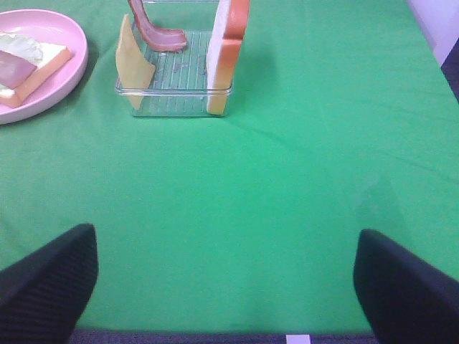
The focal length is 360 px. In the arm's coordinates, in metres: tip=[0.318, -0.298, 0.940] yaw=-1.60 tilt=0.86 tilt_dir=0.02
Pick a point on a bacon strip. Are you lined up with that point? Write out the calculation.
Bacon strip: pixel (161, 39)
Spot straight below the gripper: (238, 314)
Gap right in the image: about -0.101 m
Gap up in the image: about 0.361 m
Image right, in the arm's axes = (cos(yaw), sin(yaw)) = (cos(-1.60), sin(-1.60)) = (-0.029, -1.000)
Image up, in the arm's axes = (-sin(yaw), cos(yaw)) = (1.000, -0.029)
Move = gap right * image right + gap up * image up = -0.101 * (-0.029, -1.000) + 0.361 * (1.000, -0.029) = (0.364, 0.091) m
Target = tip + move = (0.318, -0.298) + (0.364, 0.091) = (0.682, -0.207) m
Length of the move = sqrt(0.364^2 + 0.091^2) = 0.375 m
Lined up (within 0.02 m)? 0.375 >= 0.02, so no
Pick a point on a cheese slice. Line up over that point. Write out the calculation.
Cheese slice: pixel (136, 72)
Spot straight below the gripper: (238, 314)
Gap right in the image: about -0.118 m
Gap up in the image: about 0.274 m
Image right, in the arm's axes = (cos(yaw), sin(yaw)) = (cos(-1.60), sin(-1.60)) = (-0.029, -1.000)
Image up, in the arm's axes = (-sin(yaw), cos(yaw)) = (1.000, -0.029)
Move = gap right * image right + gap up * image up = -0.118 * (-0.029, -1.000) + 0.274 * (1.000, -0.029) = (0.277, 0.110) m
Target = tip + move = (0.318, -0.298) + (0.277, 0.110) = (0.595, -0.188) m
Length of the move = sqrt(0.277^2 + 0.110^2) = 0.298 m
Lined up already (within 0.02 m)? 0.298 >= 0.02, so no
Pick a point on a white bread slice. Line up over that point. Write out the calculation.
White bread slice: pixel (232, 17)
Spot straight below the gripper: (238, 314)
Gap right in the image: about 0.001 m
Gap up in the image: about 0.252 m
Image right, in the arm's axes = (cos(yaw), sin(yaw)) = (cos(-1.60), sin(-1.60)) = (-0.029, -1.000)
Image up, in the arm's axes = (-sin(yaw), cos(yaw)) = (1.000, -0.029)
Move = gap right * image right + gap up * image up = 0.001 * (-0.029, -1.000) + 0.252 * (1.000, -0.029) = (0.252, -0.008) m
Target = tip + move = (0.318, -0.298) + (0.252, -0.008) = (0.570, -0.306) m
Length of the move = sqrt(0.252^2 + (-0.008)^2) = 0.252 m
Lined up already (within 0.02 m)? 0.252 >= 0.02, so no
